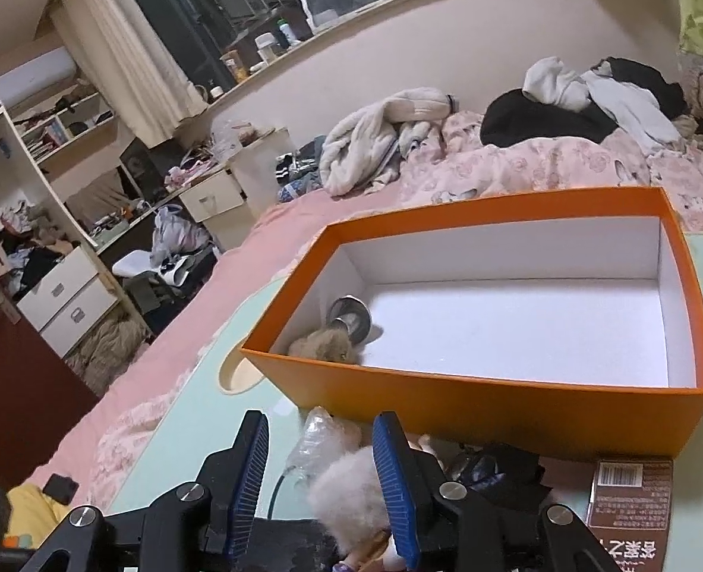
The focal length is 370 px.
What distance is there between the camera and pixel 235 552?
0.196 feet

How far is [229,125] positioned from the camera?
1.503m

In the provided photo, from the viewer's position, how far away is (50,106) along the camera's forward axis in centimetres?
161.6

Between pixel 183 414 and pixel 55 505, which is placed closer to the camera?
pixel 183 414

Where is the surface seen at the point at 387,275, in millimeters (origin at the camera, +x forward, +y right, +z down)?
(295, 29, -9)

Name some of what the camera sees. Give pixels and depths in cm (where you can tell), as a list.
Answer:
- brown carton [629, 520]
- fluffy white doll [360, 502]: 13.3 cm
- silver metal cup [350, 318]: 26.5 cm
- orange box [492, 407]: 13.2 cm

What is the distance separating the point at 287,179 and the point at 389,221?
1341 mm

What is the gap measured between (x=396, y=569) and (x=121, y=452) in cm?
49.9

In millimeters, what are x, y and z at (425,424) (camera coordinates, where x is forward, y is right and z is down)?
(172, 38, 68)

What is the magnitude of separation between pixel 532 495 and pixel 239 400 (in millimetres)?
246

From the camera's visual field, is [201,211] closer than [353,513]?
No

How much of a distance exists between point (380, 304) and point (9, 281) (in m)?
1.868

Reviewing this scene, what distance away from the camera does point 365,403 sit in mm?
184

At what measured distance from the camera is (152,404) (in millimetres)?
530

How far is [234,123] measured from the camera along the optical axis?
1.531 metres

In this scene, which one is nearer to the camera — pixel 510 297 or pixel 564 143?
pixel 510 297

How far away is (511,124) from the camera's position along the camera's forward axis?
86.5cm

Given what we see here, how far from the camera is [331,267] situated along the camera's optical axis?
0.281 m
